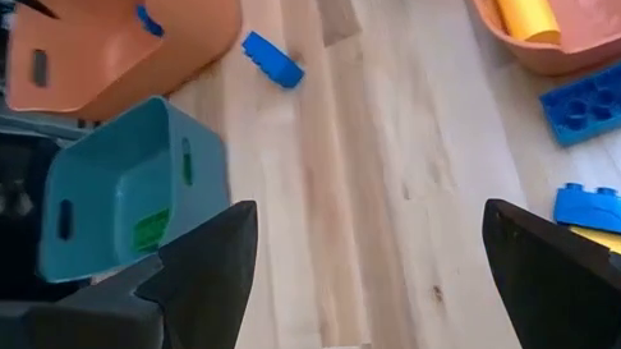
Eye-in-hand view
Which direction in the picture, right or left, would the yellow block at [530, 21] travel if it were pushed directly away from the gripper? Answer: Right.
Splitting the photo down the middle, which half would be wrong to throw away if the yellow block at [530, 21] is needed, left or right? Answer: Right.
